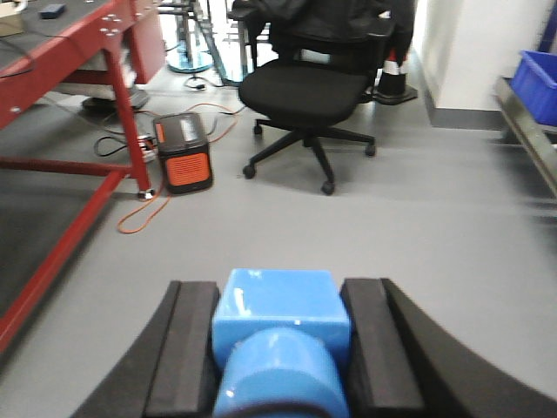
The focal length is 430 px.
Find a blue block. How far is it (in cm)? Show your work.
Pixel: (278, 335)
Endpoints: (224, 372), (338, 372)
Size in pixels = 338 - 224 = 114 px
Real size ≈ 2.3 cm
Distance from the camera = focal length · real size / size in pixels = 430 · 2.3 / 114 = 8.7 cm
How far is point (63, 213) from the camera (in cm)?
180.0
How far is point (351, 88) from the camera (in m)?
1.768
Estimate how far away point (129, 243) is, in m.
1.664
